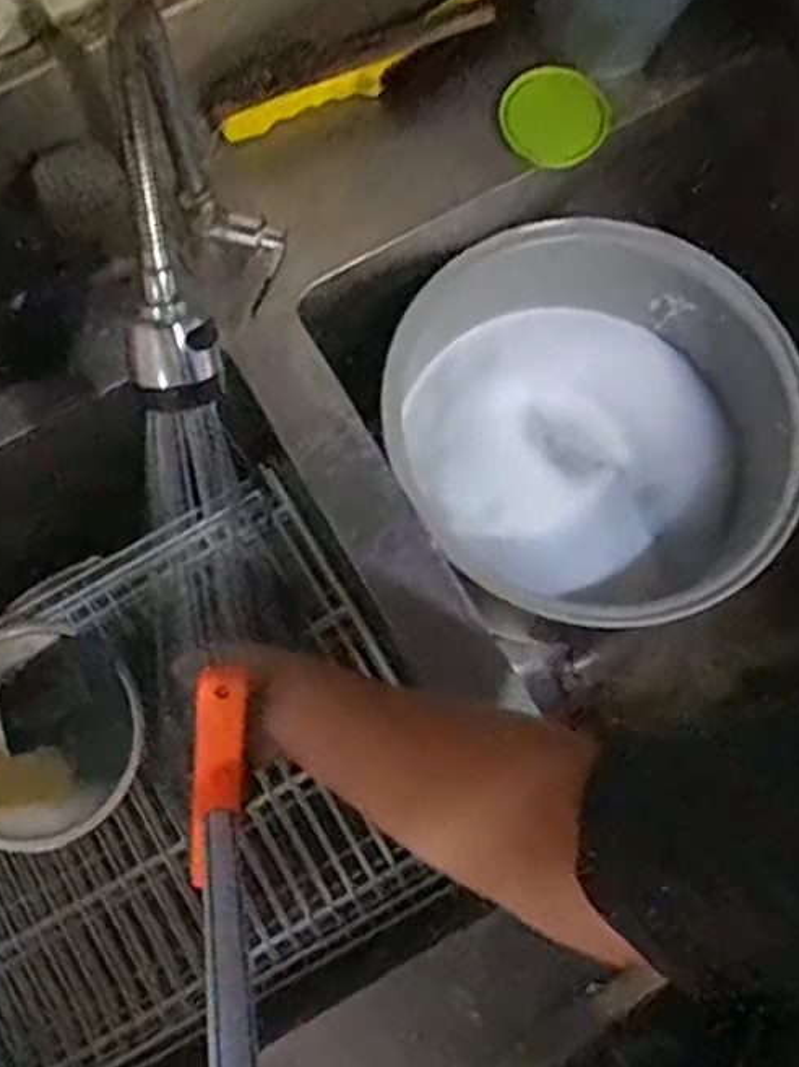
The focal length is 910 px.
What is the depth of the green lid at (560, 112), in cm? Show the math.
Edges: (496, 118), (611, 118)
Actual size ~ 9.2 cm
Size in pixels = 611 - 496 = 115 px
Depth = focal length * actual size / size in pixels = 910 * 9.2 / 115 = 72.8 cm
